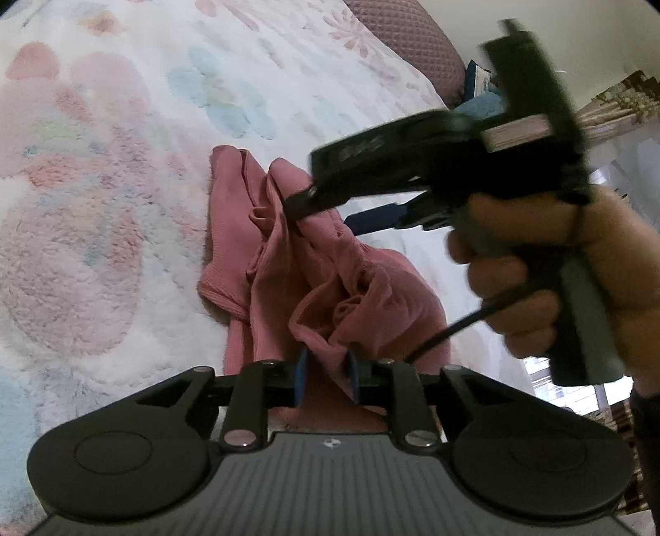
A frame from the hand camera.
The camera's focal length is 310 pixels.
From where the picture was taken, the surface at x=168, y=148 is about eight inches away.
From where the picture was taken, the surface at x=200, y=70 is about twelve inches away.
From where the picture was taken, the surface at x=67, y=318 is about five inches away.
